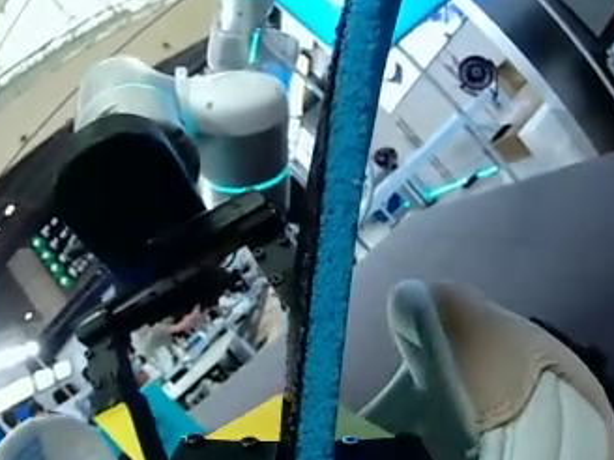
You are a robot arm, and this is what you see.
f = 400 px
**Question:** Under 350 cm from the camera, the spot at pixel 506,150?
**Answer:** Yes.

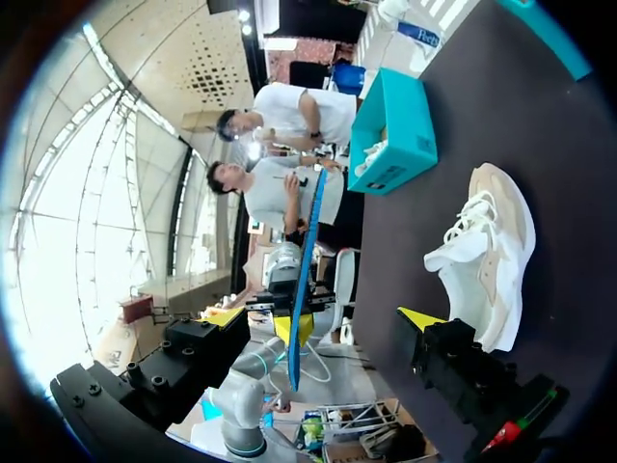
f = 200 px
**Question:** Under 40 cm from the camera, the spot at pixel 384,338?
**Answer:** No.

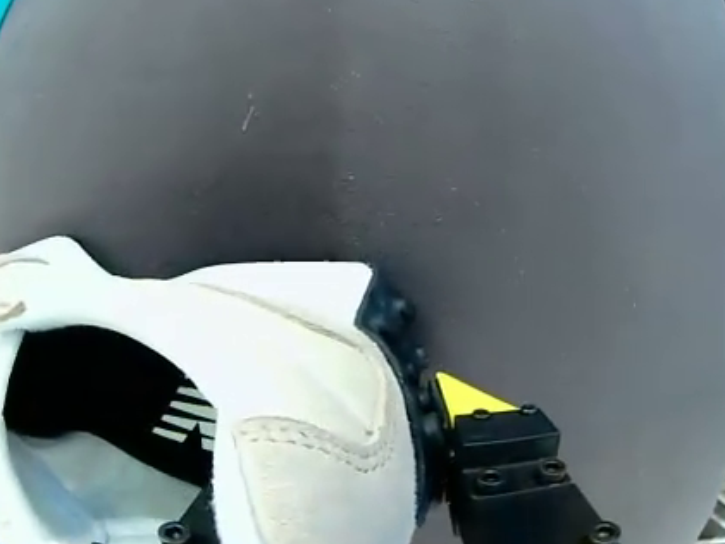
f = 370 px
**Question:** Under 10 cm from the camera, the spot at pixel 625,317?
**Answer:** No.

